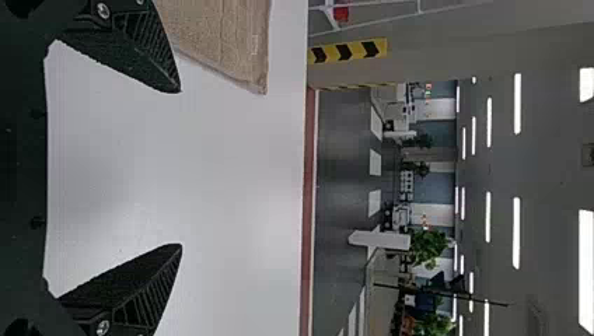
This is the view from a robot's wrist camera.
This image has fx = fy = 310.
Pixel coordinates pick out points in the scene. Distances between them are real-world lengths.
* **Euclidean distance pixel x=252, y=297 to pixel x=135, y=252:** 228 millimeters
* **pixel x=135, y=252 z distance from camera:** 259 millimeters
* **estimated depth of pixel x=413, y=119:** 11632 millimeters
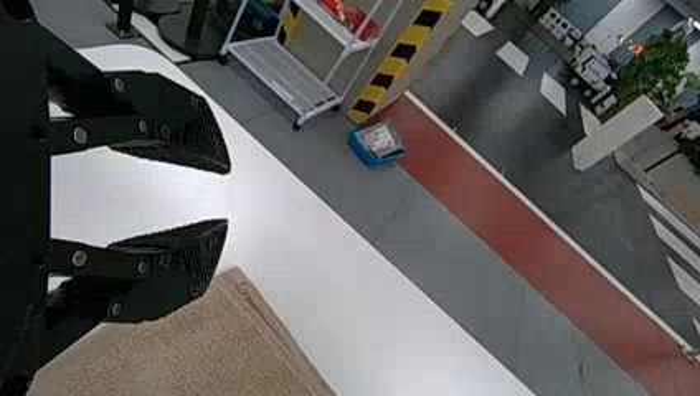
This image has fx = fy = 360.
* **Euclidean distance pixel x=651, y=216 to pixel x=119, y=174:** 5723 millimeters
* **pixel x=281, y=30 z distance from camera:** 2053 millimeters
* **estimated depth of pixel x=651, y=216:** 4421 millimeters
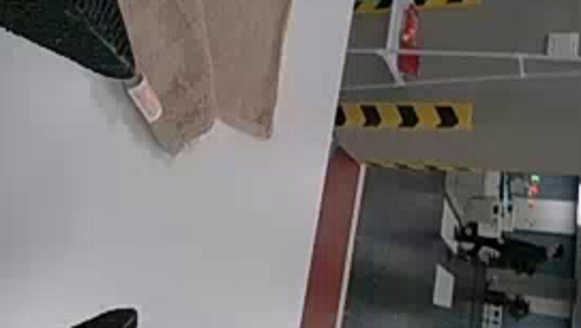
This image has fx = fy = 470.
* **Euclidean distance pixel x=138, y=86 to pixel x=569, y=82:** 2159 millimeters
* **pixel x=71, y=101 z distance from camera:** 287 millimeters
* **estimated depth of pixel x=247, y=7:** 440 millimeters
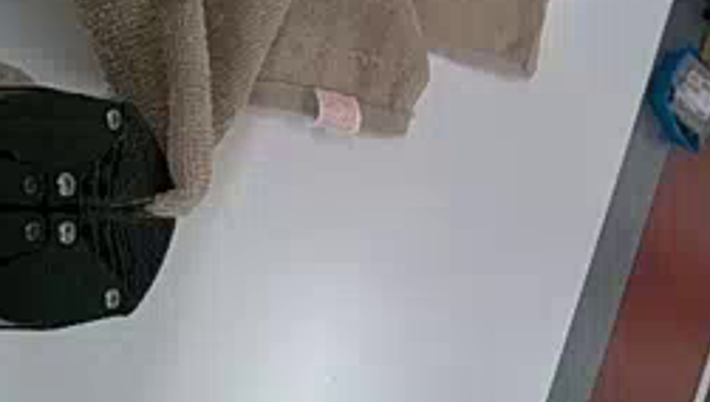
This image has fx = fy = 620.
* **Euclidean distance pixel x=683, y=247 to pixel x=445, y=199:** 2206 millimeters
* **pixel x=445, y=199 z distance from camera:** 408 millimeters
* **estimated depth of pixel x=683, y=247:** 2263 millimeters
